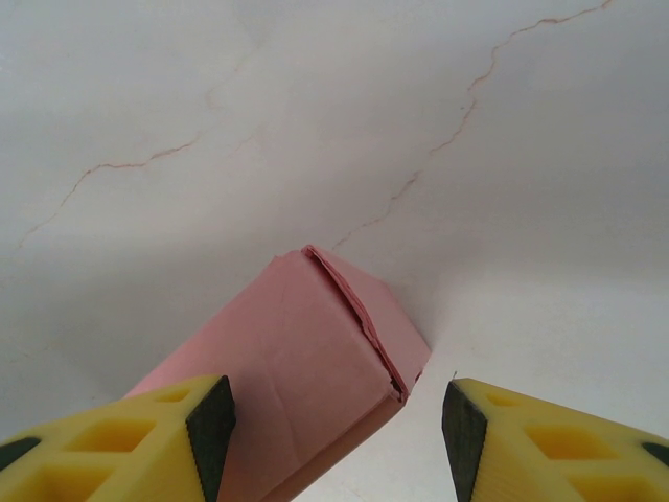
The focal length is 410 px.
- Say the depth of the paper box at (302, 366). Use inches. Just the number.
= 4.0
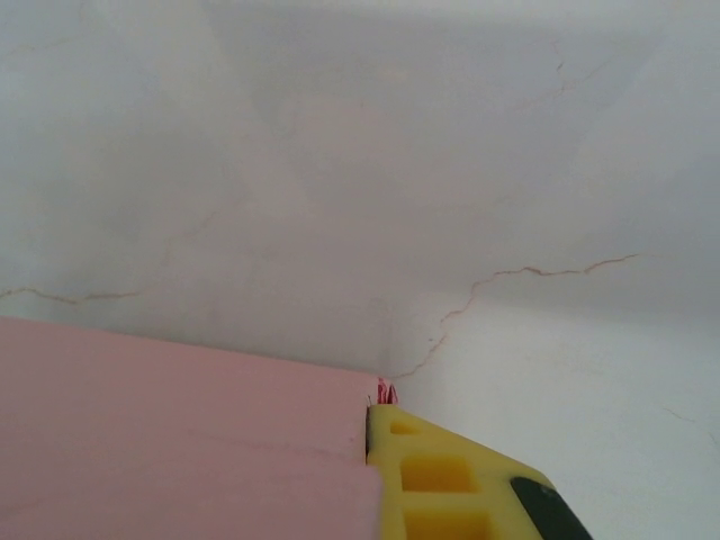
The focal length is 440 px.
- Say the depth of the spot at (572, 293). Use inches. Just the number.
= 7.7
